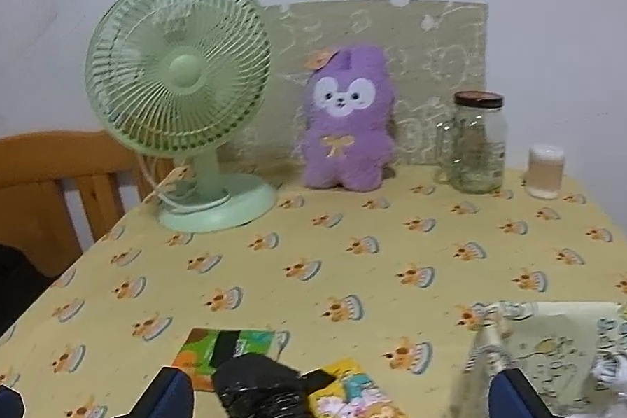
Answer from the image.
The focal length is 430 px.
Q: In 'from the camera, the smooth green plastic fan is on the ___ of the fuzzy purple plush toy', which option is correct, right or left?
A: left
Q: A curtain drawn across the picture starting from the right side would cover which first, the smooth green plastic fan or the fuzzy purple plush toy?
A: the fuzzy purple plush toy
